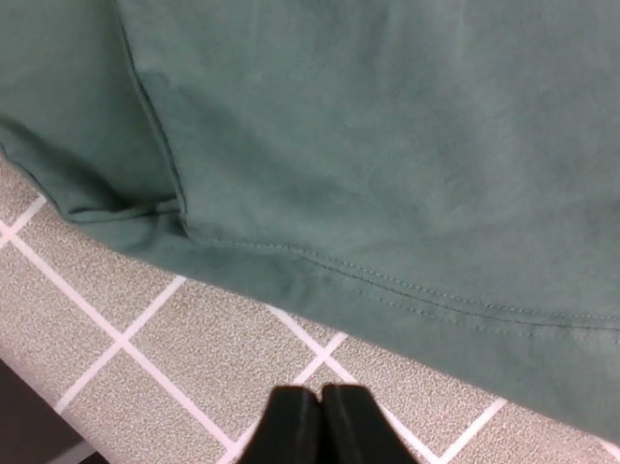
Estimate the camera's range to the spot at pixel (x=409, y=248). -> around 25.8 centimeters
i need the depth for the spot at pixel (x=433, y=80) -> around 25.8 centimeters
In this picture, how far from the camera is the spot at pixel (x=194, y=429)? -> around 26.3 centimeters
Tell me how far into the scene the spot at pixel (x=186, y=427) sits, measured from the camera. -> around 26.3 centimeters
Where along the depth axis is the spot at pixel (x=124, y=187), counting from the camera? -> around 26.0 centimeters
